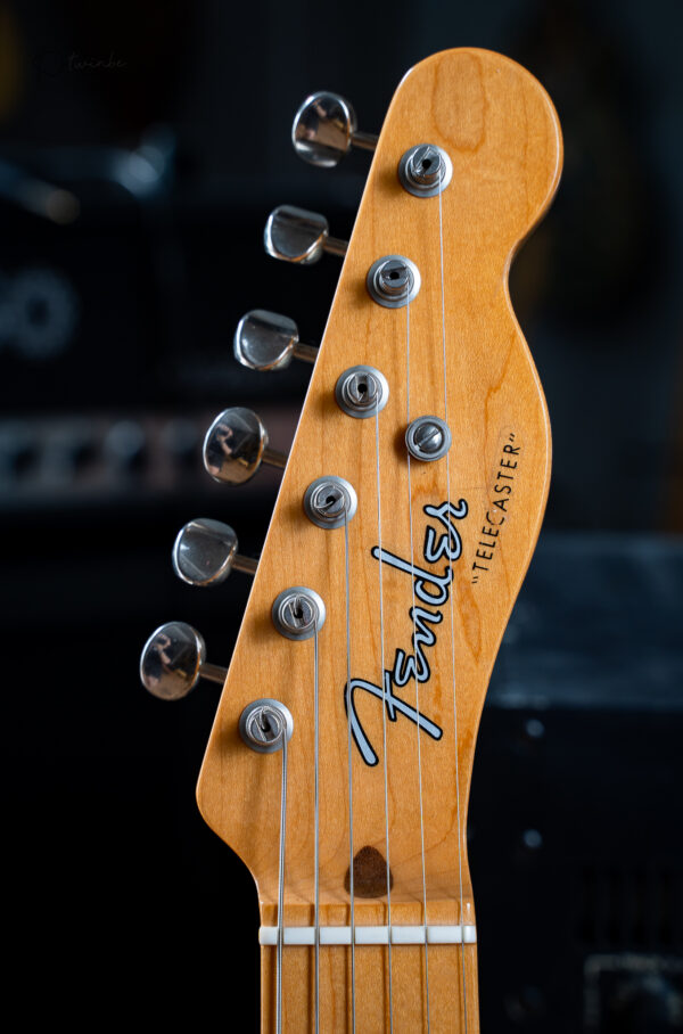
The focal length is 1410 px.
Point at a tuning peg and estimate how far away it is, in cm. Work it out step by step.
Pixel: (327, 130)
Opposite edges: (294, 117), (375, 147)
Apparent span = sqrt((375 - 294)^2 + (147 - 117)^2) = 86 px
Physical span: about 1.7 cm
Distance from the camera = focal length * physical span / apparent span = 1410 * 1.7 / 86 = 27.9 cm
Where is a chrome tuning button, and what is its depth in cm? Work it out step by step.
Pixel: (175, 662)
Opposite edges: (140, 664), (225, 667)
Apparent span = sqrt((225 - 140)^2 + (667 - 664)^2) = 85 px
Physical span: about 1.7 cm
Distance from the camera = focal length * physical span / apparent span = 1410 * 1.7 / 85 = 28.2 cm
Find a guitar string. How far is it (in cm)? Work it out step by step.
Pixel: (452, 601)
Opposite edges: (438, 185), (466, 1032)
Apparent span = sqrt((466 - 438)^2 + (1032 - 185)^2) = 847 px
Physical span: about 17.1 cm
Distance from the camera = focal length * physical span / apparent span = 1410 * 17.1 / 847 = 28.5 cm
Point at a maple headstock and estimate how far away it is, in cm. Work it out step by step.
Pixel: (430, 534)
Opposite edges: (307, 917), (492, 56)
Apparent span = sqrt((492 - 307)^2 + (917 - 56)^2) = 881 px
Physical span: about 17.7 cm
Distance from the camera = focal length * physical span / apparent span = 1410 * 17.7 / 881 = 28.3 cm
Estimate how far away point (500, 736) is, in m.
0.328
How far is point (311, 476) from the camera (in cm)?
28.5
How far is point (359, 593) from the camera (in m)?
0.285
